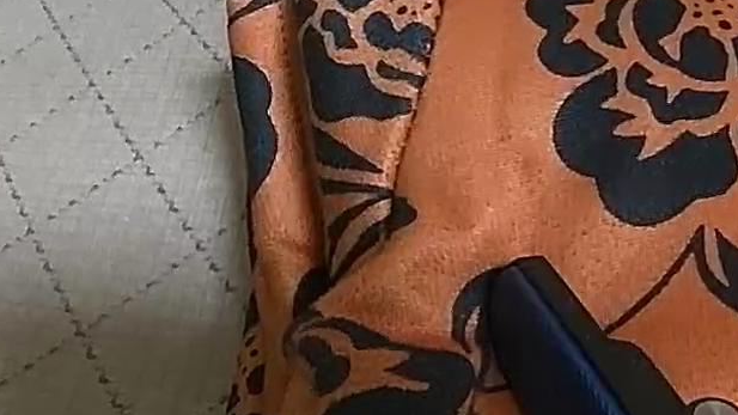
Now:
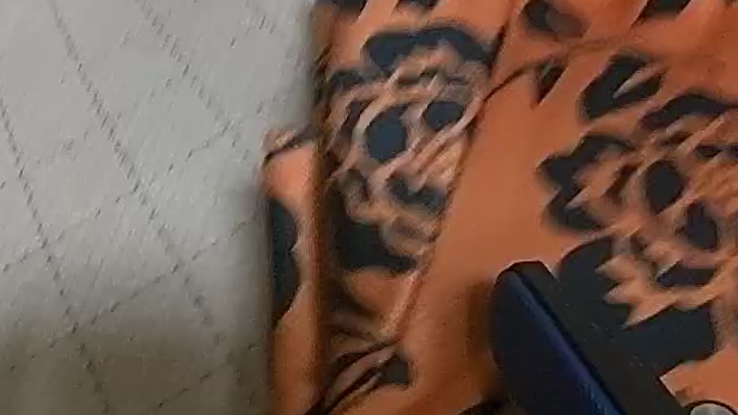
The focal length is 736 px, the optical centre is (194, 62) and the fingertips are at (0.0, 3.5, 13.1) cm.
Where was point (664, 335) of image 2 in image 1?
[680, 166]
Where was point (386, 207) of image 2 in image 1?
[369, 49]
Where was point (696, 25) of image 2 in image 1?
out of view
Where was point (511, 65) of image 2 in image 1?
out of view
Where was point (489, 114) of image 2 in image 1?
out of view
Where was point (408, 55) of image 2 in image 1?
out of view
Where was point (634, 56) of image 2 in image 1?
out of view
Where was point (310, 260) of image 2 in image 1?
[287, 122]
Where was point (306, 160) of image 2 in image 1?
[274, 19]
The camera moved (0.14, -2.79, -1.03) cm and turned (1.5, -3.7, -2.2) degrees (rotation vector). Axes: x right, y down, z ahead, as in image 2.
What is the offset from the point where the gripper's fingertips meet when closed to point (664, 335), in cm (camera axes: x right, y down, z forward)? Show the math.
Same point in image 1: (680, 166)
Lens distortion: too large to triangulate
Depth ≈ 10.2 cm
Right of the camera ≈ 8.1 cm
Down from the camera ≈ 4.7 cm
Offset = (right, down, depth) − fingertips = (8.1, 4.7, 10.2) − (0.0, 3.5, 13.1) = (8.1, 1.2, -2.9) cm
Between the fingers? no
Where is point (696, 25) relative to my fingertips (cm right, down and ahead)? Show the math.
Same point in image 1: out of view, so can't triangulate
Depth ≈ 16.0 cm
Right of the camera ≈ 13.2 cm
Down from the camera ≈ -1.0 cm
Offset = (right, down, depth) − fingertips = (13.2, -1.0, 16.0) − (0.0, 3.5, 13.1) = (13.2, -4.5, 2.9) cm
Between the fingers? no
